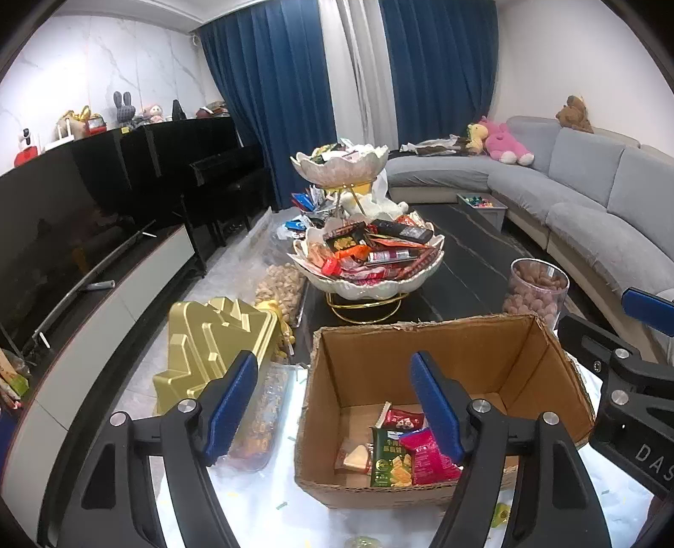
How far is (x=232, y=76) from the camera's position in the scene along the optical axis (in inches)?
74.80

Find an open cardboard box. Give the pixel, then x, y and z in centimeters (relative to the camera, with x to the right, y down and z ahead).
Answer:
(464, 350), at (13.3, 7.8, 24.0)

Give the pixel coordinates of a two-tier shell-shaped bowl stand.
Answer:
(371, 286)

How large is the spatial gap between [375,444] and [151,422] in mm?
246

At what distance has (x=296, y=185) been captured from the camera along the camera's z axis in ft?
7.95

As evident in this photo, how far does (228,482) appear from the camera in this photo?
228 mm

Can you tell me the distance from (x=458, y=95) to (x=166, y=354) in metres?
3.06

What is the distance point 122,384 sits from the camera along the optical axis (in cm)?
81.8

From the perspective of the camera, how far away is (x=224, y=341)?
25.7 cm

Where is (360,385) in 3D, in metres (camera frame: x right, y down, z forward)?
(0.027, 0.128, 0.282)

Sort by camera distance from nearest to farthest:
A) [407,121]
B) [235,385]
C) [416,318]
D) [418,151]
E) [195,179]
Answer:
[235,385], [416,318], [195,179], [418,151], [407,121]

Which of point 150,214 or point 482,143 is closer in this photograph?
point 150,214

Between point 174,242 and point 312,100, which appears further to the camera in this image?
point 312,100

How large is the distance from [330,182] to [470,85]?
2510mm

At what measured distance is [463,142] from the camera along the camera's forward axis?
1824mm

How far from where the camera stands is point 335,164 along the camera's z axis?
0.42 metres

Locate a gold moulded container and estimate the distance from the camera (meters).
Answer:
[210, 350], 0.242 meters

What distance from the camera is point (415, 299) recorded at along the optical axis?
495 millimetres

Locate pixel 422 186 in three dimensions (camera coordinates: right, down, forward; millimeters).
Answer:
(588, -609, 1669)

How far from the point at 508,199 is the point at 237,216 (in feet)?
6.19
